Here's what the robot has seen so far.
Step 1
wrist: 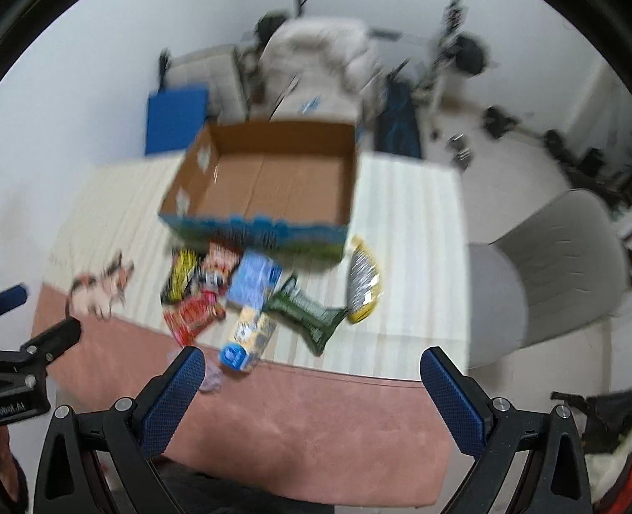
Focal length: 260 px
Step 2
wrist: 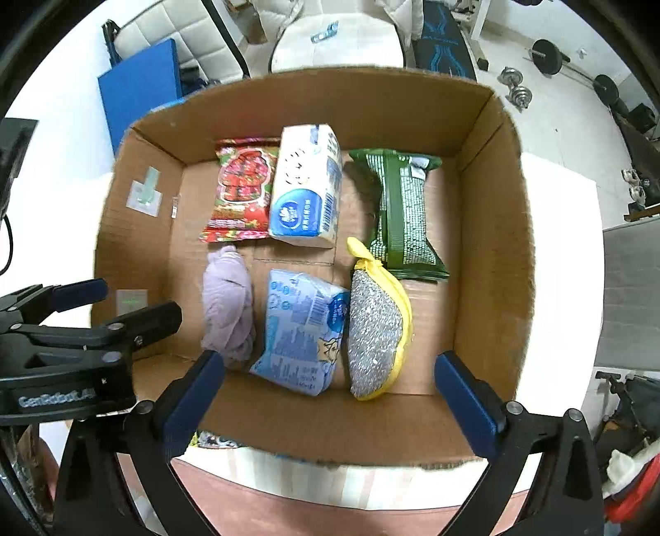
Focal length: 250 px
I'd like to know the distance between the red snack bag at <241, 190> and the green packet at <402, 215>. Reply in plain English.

About 139 millimetres.

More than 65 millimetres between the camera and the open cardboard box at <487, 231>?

Yes.

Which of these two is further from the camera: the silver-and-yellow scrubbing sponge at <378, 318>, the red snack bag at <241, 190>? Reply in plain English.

Probably the red snack bag.

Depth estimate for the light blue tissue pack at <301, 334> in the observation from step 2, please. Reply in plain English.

Approximately 194 millimetres.

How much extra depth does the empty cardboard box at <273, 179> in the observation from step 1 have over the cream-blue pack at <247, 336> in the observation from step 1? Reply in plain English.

About 180 millimetres.

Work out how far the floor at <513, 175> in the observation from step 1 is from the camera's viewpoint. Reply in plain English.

The floor at <513, 175> in the observation from step 1 sits about 1437 millimetres away.

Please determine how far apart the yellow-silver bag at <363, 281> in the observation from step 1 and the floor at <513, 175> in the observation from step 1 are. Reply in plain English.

approx 1855 millimetres

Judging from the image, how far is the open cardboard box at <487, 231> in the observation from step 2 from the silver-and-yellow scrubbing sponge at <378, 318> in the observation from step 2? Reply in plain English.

Approximately 105 millimetres.

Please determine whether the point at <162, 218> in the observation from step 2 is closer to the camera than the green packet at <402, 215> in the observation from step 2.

No.

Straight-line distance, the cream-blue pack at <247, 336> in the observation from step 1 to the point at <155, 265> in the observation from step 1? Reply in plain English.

Close to 292 millimetres.

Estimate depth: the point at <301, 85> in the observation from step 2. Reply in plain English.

Somewhere near 143 millimetres.

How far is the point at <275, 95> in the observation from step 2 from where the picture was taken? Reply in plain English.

Estimated at 153 millimetres.

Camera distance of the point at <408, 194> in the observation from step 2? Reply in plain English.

170 millimetres or so.

